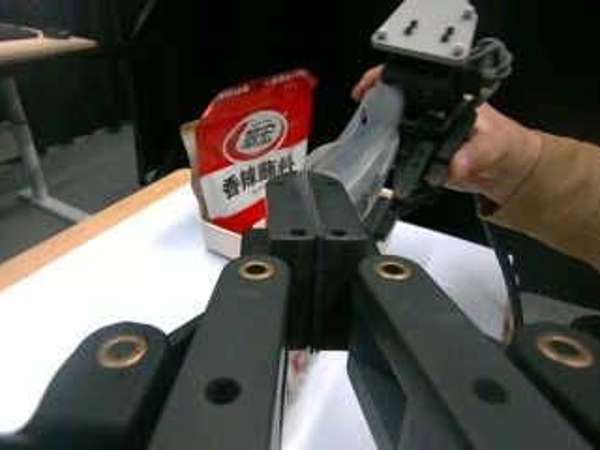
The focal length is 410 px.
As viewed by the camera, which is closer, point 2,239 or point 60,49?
point 60,49

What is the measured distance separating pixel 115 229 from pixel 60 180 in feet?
5.648

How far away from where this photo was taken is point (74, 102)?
2272mm

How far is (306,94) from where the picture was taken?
19.12 inches

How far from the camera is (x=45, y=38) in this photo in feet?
4.418

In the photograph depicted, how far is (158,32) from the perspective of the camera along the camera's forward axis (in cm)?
137.7

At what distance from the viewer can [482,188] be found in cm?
34.7

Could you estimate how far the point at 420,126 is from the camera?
0.271 m

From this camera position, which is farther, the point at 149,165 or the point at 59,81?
the point at 59,81

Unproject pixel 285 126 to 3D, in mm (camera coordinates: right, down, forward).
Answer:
(-18, -119, 493)

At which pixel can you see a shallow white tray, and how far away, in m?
(220,240), 0.502 m

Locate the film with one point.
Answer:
(360, 149)

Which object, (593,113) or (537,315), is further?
(537,315)

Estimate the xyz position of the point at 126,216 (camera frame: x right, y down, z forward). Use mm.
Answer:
(-267, -13, 610)

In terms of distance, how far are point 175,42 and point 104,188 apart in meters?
0.942

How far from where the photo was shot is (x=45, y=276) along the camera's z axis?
1.518ft

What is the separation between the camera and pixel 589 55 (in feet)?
2.522

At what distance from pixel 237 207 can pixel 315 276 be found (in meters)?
0.417

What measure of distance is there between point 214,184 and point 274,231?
392 millimetres
